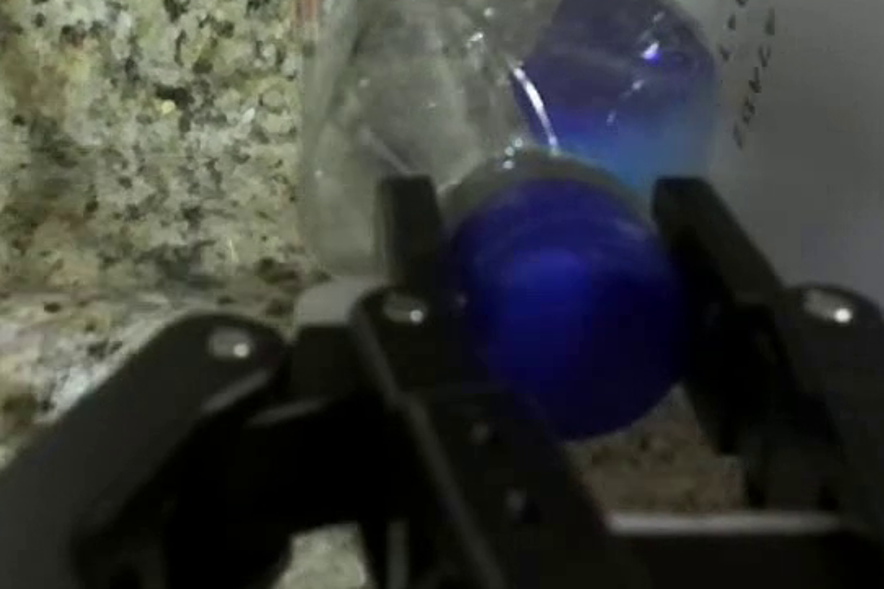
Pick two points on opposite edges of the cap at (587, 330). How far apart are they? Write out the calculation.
True size: about 3.3 cm
Edges: (509, 182), (635, 419)
Apparent size = sqrt((635 - 509)^2 + (419 - 182)^2) = 268 px
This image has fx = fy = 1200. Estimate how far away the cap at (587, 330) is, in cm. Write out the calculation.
Distance from the camera = focal length * true size / apparent size = 1200 * 3.3 / 268 = 14.8 cm
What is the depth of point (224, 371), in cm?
11.4
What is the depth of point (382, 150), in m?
0.186
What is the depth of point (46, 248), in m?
0.296
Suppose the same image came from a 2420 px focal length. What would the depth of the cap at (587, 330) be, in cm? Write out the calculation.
Distance from the camera = focal length * true size / apparent size = 2420 * 3.3 / 268 = 29.8 cm
